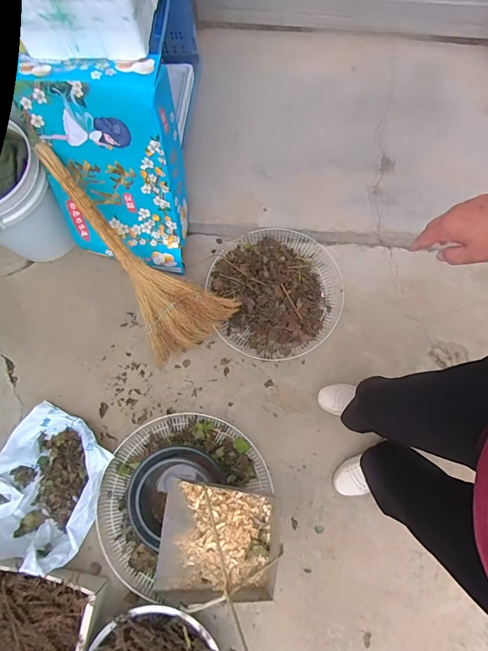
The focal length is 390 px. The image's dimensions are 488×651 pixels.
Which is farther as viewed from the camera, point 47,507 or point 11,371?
point 11,371

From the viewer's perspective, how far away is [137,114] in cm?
88.1

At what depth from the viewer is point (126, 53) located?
880 mm

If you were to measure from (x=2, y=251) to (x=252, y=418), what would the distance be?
0.985 m

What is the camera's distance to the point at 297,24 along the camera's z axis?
1311 mm

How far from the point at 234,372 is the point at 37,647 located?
2.652 feet

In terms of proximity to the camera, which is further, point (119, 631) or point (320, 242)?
point (320, 242)

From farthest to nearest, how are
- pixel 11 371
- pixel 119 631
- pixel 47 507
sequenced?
pixel 11 371
pixel 47 507
pixel 119 631

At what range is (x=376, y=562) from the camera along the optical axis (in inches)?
41.22

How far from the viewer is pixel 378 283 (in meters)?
1.239

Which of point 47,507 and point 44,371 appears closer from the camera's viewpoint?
point 47,507

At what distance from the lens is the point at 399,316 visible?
1.205 metres

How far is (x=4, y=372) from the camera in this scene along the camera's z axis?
1.196 metres

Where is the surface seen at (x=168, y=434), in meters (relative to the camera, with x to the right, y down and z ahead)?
(-0.221, 0.318, 1.133)

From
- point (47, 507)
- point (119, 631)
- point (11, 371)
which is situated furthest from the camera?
point (11, 371)

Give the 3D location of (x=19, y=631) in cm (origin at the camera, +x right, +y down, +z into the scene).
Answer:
(-52.9, 72.1, 91.2)

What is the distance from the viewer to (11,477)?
3.615ft

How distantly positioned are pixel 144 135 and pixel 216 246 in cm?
41.9

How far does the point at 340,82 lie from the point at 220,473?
1.272 meters

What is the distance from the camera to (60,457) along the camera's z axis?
1124mm

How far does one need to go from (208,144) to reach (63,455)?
41.01 inches

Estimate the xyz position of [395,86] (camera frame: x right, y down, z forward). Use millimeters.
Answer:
(501, -791, 1283)

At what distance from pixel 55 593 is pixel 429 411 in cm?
98.4
